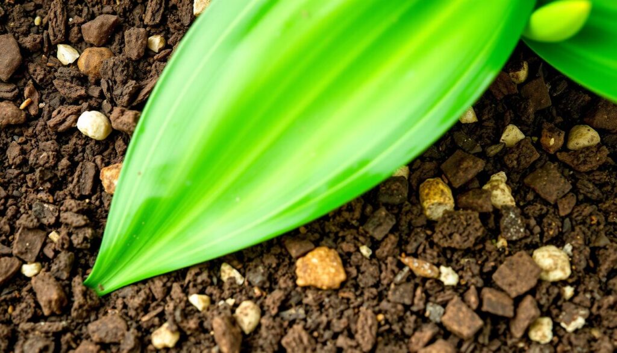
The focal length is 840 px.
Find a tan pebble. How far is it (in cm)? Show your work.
Position in the image: (320, 269)
Edge pixels: (296, 269), (344, 270)
Apparent size = sqrt((344 - 296)**2 + (270 - 269)**2) = 48 px
Physical size ~ 1.2 cm
Depth = focal length * physical size / apparent size = 840 * 1.2 / 48 = 21.0 cm
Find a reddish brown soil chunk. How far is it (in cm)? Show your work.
Position in the image: (458, 229)
Edge pixels: (434, 235), (481, 224)
Apparent size = sqrt((481 - 434)**2 + (235 - 224)**2) = 48 px
Physical size ~ 1.3 cm
Depth = focal length * physical size / apparent size = 840 * 1.3 / 48 = 22.8 cm
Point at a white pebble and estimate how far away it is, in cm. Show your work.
Position in the image: (552, 263)
Edge pixels: (538, 248), (566, 278)
Apparent size = sqrt((566 - 538)**2 + (278 - 248)**2) = 41 px
Physical size ~ 1.1 cm
Depth = focal length * physical size / apparent size = 840 * 1.1 / 41 = 22.5 cm
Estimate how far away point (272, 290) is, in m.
0.216
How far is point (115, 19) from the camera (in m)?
0.248
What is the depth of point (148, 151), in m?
0.206
